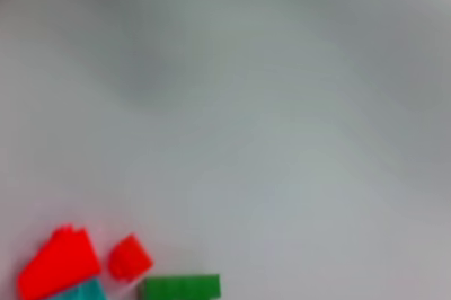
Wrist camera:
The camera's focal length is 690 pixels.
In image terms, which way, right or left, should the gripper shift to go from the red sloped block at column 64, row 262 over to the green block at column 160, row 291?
right
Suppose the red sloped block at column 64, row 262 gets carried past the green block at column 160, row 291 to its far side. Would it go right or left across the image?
right
